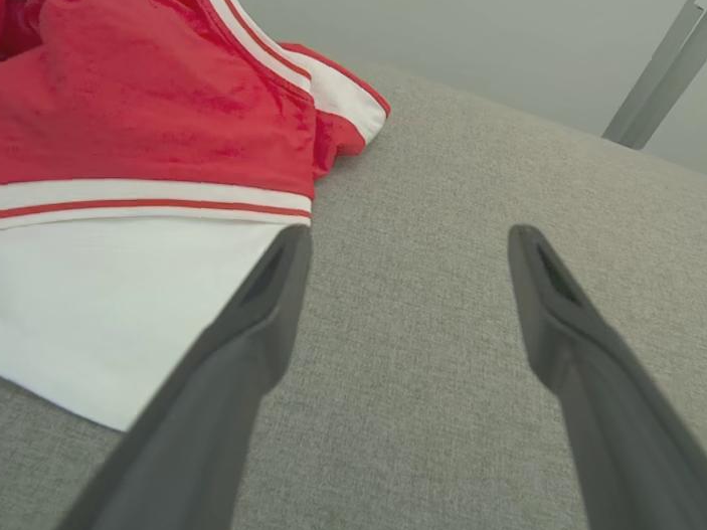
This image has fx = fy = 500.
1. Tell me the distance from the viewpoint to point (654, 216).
0.353 m.
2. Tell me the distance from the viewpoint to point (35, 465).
0.181 m.
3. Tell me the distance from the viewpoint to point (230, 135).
0.252 m.
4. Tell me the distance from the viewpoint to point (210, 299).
0.225 m.
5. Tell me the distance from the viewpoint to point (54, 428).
0.188 m.
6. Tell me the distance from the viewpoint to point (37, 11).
0.226 m.
